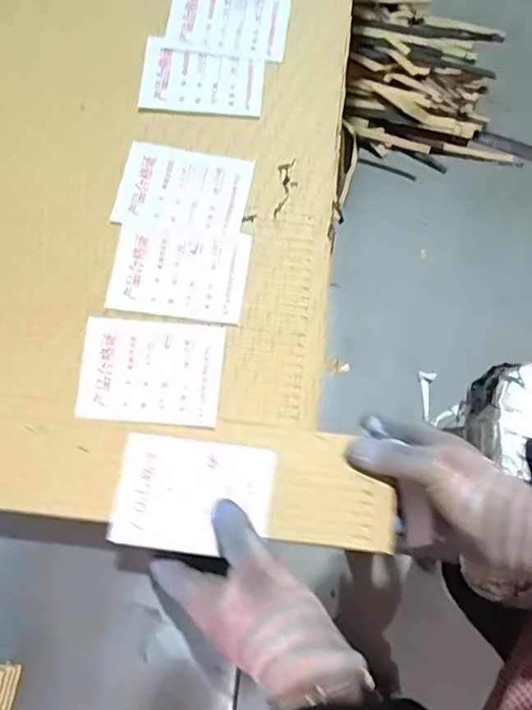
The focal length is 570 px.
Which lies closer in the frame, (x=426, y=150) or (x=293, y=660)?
(x=293, y=660)

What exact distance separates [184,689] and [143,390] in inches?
8.98

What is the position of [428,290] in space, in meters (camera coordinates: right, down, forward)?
(0.430, -0.170, 1.498)

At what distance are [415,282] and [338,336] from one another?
25.3cm

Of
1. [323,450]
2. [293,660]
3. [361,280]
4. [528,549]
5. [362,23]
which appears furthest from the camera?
[361,280]

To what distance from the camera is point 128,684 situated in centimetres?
42.8

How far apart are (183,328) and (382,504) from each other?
0.197m

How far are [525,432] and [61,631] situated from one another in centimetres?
41.0

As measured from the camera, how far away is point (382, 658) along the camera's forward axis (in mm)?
1169

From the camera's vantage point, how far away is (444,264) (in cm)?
145.3

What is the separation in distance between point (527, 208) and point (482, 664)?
1.011m

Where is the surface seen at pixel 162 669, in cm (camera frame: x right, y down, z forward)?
(-7.9, 23.9, 43.2)

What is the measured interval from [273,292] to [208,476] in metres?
0.149

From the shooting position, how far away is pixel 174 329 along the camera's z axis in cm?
43.0

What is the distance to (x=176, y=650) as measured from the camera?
0.436 metres

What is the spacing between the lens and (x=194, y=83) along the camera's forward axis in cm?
48.2

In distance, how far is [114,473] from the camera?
409mm

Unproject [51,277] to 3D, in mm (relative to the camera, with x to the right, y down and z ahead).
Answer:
(-167, -60, 440)

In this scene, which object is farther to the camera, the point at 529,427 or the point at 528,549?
the point at 529,427

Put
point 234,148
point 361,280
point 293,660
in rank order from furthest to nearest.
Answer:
point 361,280
point 234,148
point 293,660

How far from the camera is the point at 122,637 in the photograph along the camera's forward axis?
43.6 cm

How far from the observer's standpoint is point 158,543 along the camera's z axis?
0.394 m

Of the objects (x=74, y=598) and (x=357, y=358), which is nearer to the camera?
(x=74, y=598)
